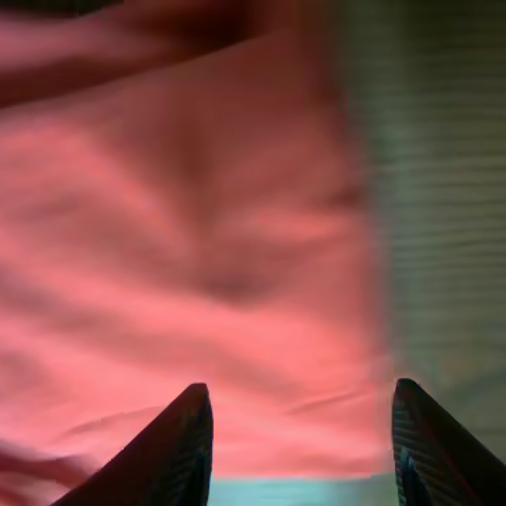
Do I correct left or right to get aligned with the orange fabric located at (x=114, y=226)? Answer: Left
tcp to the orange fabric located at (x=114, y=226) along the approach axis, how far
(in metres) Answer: ~0.061 m
